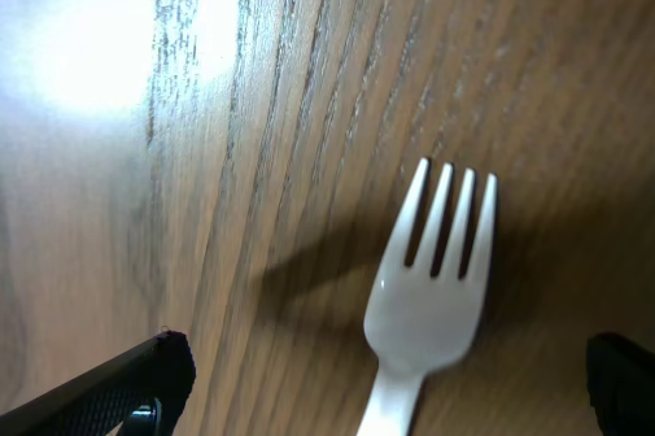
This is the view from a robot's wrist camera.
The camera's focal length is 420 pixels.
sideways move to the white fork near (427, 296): right: 1.2 cm
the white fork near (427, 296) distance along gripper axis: 1.2 cm
